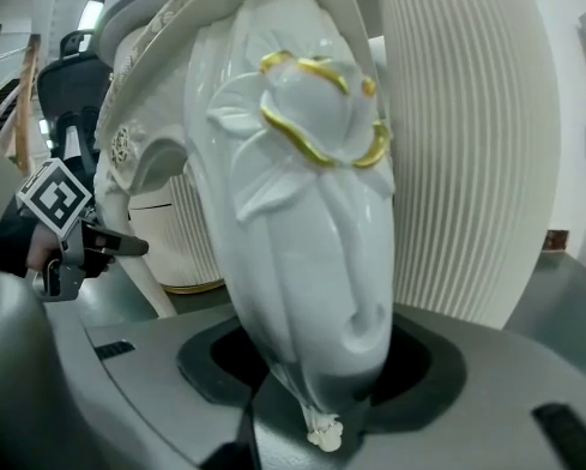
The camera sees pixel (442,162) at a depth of 15.0 cm.
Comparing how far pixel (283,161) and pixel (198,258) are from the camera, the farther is pixel (198,258).
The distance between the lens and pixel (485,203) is 13.2 cm.
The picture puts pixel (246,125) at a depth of 4.8 cm.
